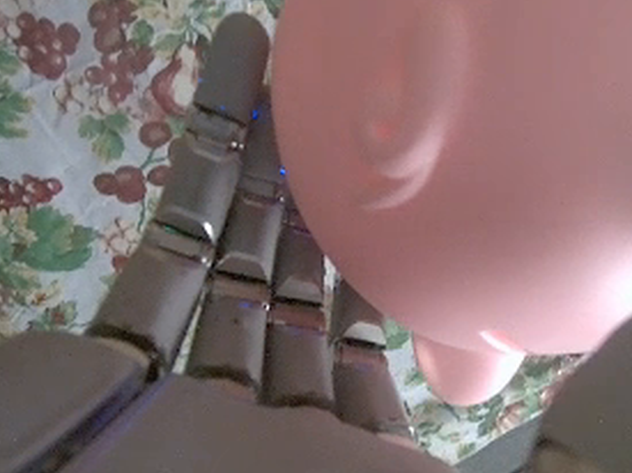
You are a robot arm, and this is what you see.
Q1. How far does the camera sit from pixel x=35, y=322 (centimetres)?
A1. It's roughly 68.4 cm from the lens.

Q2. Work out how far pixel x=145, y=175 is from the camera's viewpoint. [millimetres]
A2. Maybe 638 mm.

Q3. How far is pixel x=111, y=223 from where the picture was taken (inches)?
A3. Approximately 25.7 in.

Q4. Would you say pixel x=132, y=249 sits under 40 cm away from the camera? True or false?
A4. false

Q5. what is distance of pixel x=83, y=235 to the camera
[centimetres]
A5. The camera is 65.5 cm from pixel x=83, y=235.

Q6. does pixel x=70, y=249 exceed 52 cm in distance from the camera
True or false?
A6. true

